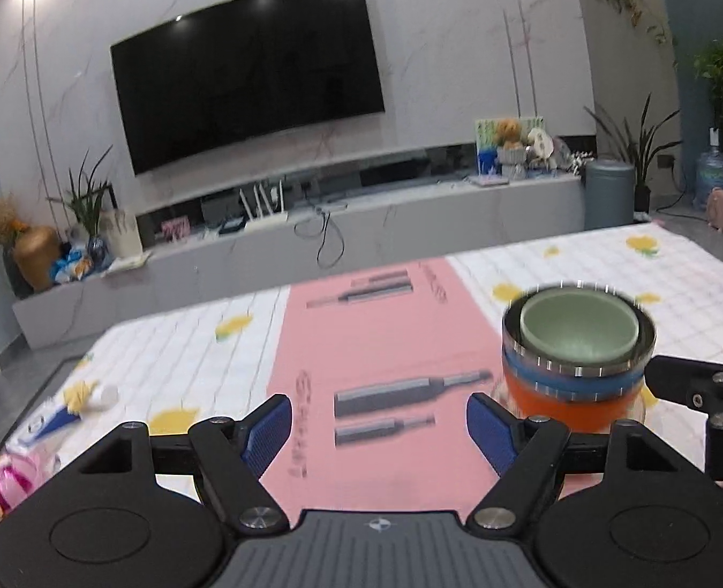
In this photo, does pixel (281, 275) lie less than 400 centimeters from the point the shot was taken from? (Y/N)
Y
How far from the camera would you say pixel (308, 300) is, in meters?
0.649 meters
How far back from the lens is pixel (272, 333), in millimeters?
568 millimeters
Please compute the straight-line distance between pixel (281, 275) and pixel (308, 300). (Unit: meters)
1.041 meters
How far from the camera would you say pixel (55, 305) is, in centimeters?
160.9 centimeters
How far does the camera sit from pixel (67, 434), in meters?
0.411 meters
